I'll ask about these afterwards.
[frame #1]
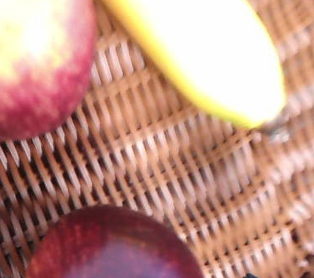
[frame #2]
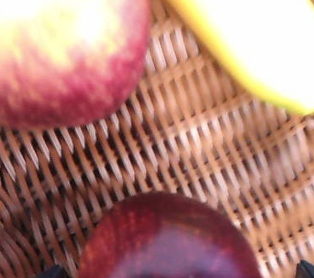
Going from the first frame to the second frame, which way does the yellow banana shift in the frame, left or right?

right

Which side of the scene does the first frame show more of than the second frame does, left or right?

right

